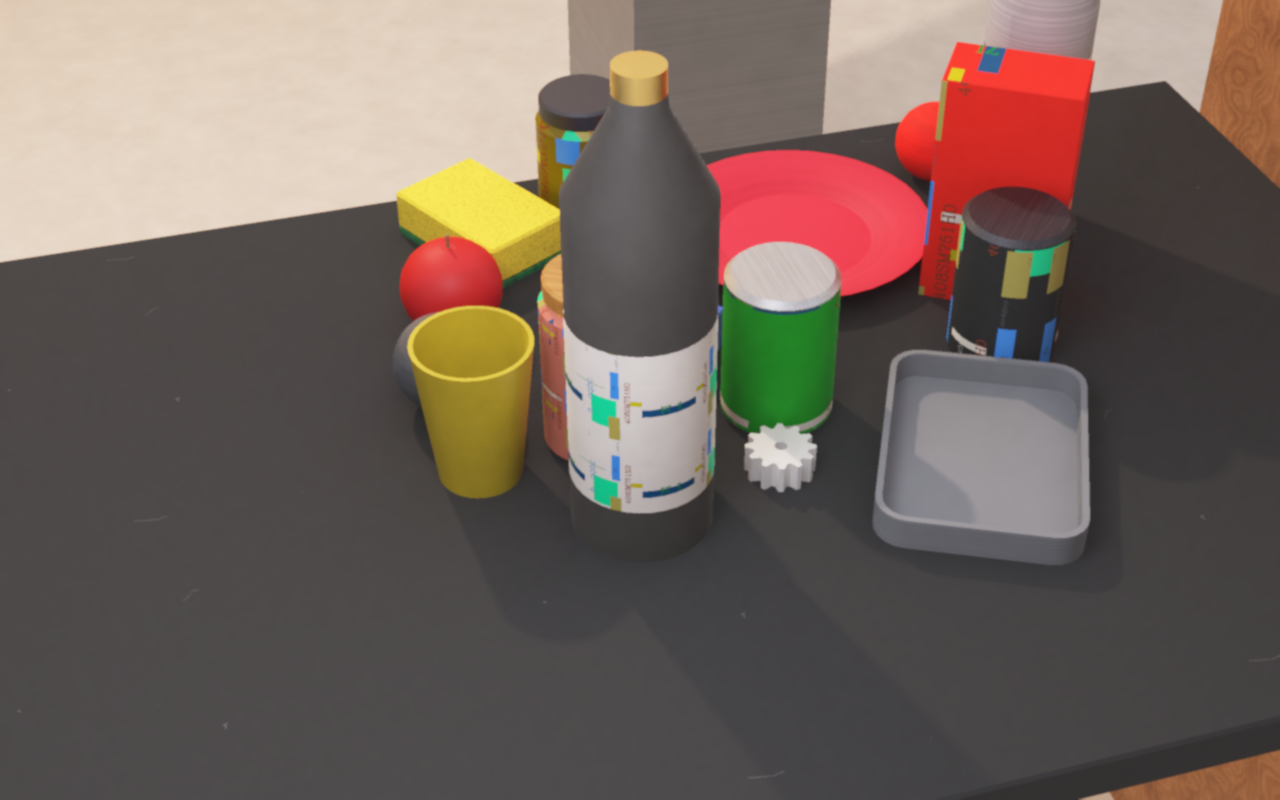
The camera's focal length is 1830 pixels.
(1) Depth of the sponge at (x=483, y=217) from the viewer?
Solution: about 133.3 centimeters
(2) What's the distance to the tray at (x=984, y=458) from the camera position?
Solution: about 117.0 centimeters
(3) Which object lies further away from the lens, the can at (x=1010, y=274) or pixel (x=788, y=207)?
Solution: pixel (x=788, y=207)
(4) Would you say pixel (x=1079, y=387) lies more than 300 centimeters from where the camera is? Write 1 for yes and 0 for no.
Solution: 0
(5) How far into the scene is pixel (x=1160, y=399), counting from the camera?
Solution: about 122.1 centimeters
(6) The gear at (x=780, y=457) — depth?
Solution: about 114.7 centimeters
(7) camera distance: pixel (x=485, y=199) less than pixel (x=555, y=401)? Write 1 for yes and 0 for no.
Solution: 0
